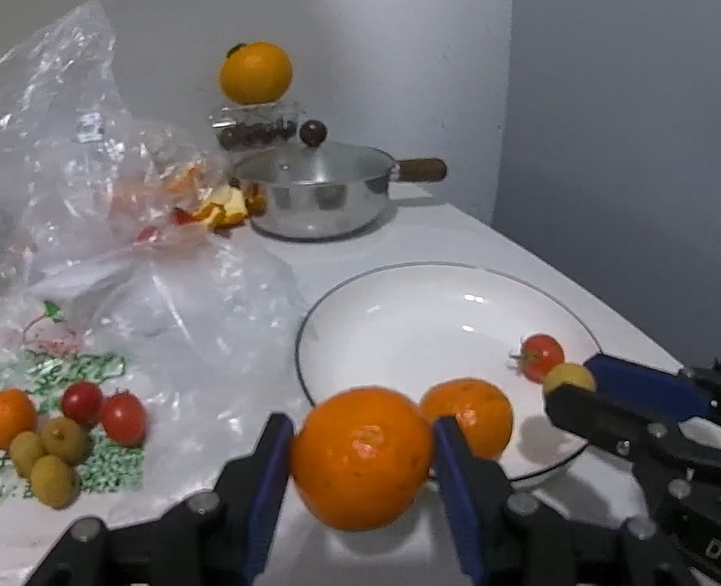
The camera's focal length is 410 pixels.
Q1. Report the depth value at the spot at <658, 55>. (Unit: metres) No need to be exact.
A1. The camera is 0.31m from the spot at <658, 55>.

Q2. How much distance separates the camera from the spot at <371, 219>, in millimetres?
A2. It's roughly 397mm from the lens.

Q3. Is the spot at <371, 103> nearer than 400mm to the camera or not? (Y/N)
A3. N

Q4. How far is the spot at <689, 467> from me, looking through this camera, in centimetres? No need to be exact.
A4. Roughly 8cm.

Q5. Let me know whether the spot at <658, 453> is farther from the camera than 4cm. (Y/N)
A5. Y

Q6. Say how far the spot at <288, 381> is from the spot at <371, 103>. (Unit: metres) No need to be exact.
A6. Somewhere around 0.60m.

